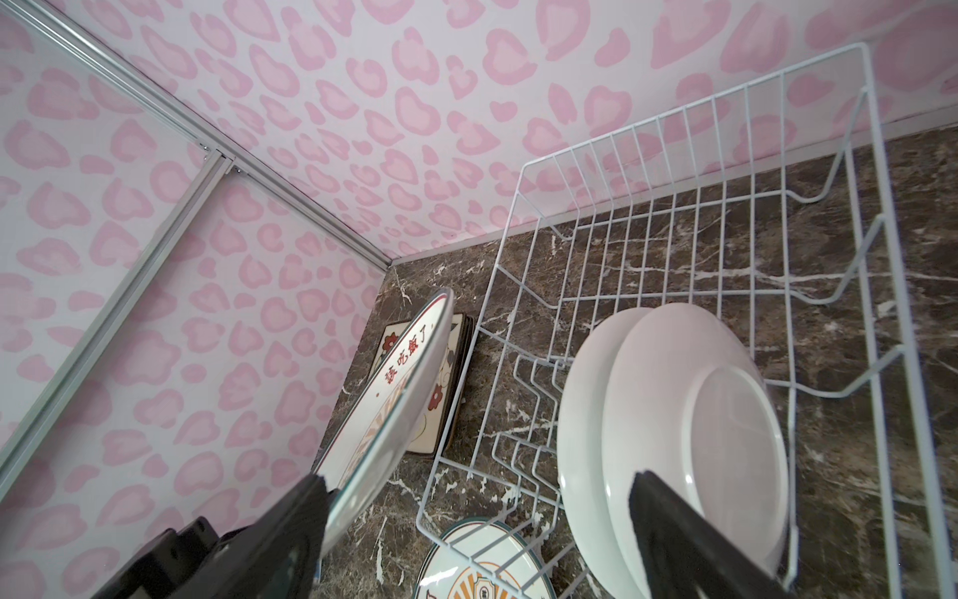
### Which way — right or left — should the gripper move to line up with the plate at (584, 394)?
Right.

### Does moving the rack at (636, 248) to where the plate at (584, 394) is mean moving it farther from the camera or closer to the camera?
Closer.

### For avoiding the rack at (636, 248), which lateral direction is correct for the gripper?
Left.

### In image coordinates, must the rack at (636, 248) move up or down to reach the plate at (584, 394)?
Down.

